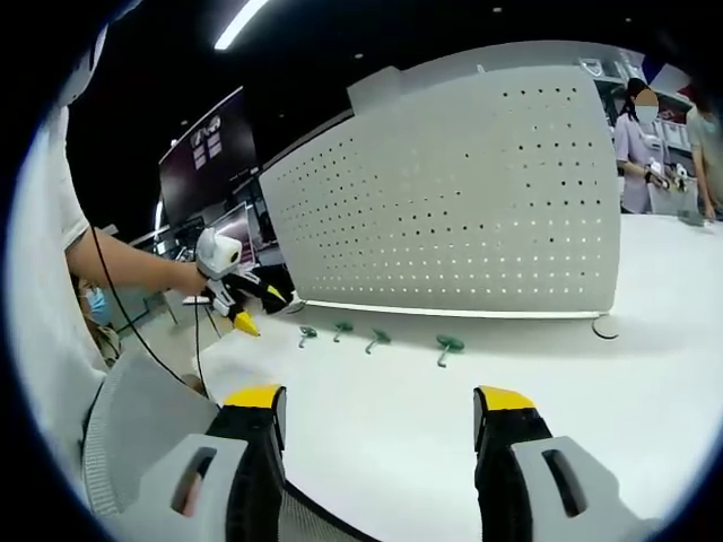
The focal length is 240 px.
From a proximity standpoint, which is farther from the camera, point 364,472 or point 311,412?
point 311,412

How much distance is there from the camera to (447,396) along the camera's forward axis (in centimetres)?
24.6

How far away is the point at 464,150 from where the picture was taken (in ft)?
0.913

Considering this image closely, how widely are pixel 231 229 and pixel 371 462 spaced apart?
945 mm

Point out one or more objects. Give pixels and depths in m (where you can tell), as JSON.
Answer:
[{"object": "hooks", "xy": [379, 338], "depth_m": 0.403}, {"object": "plate", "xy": [452, 192], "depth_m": 0.316}, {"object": "small round disc", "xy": [607, 328]}]

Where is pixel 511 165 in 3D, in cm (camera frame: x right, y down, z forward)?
(17.9, -14.9, 25.3)

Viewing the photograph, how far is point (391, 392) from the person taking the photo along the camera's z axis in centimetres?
27.9

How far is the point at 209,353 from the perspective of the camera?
49.1 cm

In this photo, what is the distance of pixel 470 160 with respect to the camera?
0.281 metres

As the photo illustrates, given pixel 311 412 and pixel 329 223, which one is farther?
pixel 329 223

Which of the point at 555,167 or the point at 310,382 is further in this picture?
the point at 310,382

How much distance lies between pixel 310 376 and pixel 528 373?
1.030 feet

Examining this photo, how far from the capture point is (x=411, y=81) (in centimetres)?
218.7

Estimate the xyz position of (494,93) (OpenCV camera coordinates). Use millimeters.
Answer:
(157, -244, 214)

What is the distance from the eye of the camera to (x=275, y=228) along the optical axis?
58.1cm

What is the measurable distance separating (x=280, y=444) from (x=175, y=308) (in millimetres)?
4429

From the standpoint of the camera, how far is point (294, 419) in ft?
0.867

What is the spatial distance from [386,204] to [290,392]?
336 millimetres
